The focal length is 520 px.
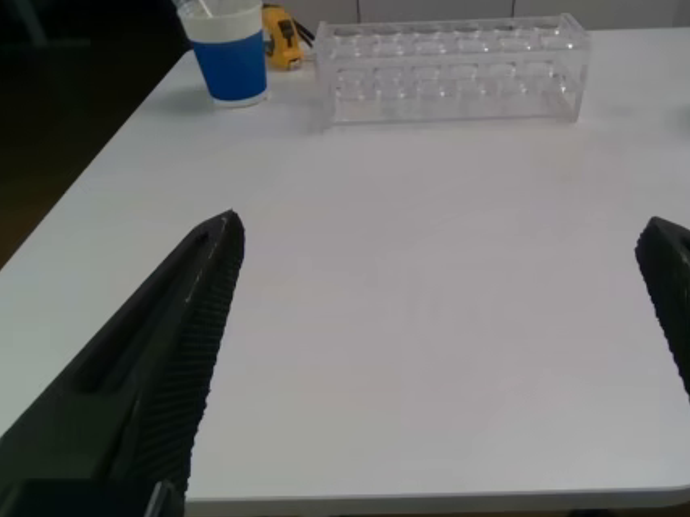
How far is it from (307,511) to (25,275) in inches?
10.11

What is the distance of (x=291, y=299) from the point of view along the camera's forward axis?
322 millimetres

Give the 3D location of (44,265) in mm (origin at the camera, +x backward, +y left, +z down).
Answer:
(-371, 202, 5)

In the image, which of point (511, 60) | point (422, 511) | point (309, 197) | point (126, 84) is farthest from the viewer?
point (126, 84)

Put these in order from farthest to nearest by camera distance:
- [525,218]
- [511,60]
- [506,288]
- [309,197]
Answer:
[511,60], [309,197], [525,218], [506,288]

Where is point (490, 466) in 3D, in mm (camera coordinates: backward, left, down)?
(-228, -65, 92)

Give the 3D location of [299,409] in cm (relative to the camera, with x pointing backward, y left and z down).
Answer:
(-26.3, 2.2, 7.5)

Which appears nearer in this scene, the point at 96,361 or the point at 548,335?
the point at 96,361

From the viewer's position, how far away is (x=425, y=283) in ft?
1.051

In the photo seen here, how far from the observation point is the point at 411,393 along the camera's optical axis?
0.859 ft

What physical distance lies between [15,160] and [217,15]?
2002mm

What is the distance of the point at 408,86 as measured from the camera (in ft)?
1.509

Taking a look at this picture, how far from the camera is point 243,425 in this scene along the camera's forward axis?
0.259 m

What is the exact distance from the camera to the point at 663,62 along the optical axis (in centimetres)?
53.8

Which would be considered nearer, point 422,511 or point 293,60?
point 422,511

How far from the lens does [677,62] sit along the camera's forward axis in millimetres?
535

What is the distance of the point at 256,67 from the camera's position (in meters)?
0.517

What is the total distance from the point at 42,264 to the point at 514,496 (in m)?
0.332

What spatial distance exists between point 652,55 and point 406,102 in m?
0.314

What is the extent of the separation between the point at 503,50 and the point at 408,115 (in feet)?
0.328

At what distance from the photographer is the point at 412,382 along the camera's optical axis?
0.876ft

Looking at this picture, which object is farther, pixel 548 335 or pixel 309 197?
pixel 309 197

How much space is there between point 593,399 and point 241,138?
1.215 ft
